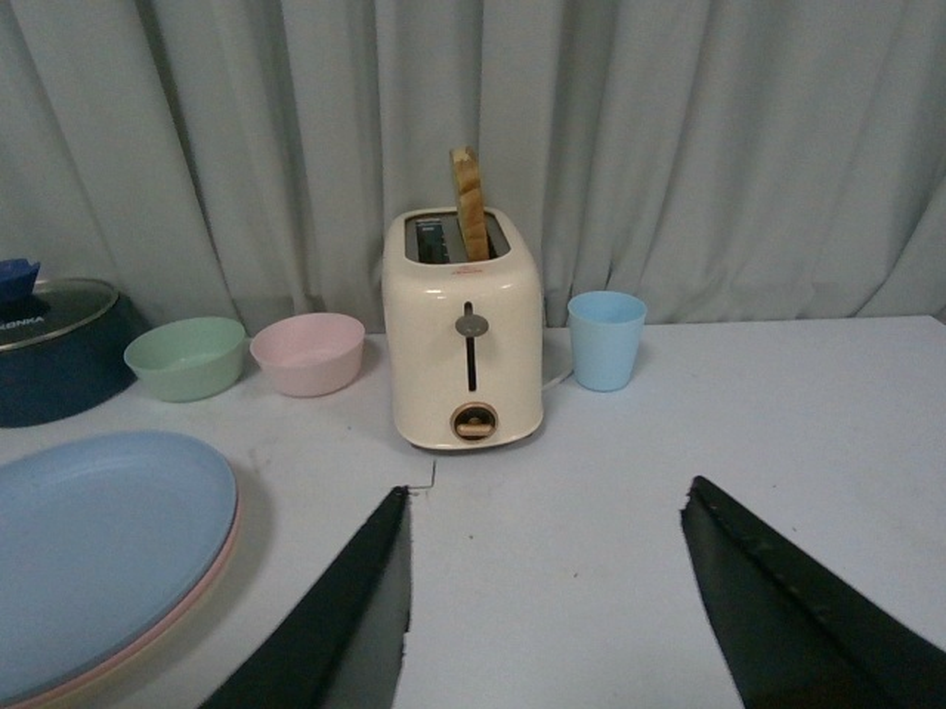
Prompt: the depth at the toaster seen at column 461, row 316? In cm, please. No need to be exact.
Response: about 44 cm

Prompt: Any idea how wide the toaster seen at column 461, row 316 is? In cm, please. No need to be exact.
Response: about 12 cm

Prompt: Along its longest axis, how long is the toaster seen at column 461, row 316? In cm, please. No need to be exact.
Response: about 19 cm

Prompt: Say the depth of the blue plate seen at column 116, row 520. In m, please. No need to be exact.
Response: about 0.45 m

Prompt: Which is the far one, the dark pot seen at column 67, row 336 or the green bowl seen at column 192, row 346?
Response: the green bowl

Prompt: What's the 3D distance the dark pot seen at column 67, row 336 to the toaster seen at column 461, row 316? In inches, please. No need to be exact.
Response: about 16 in

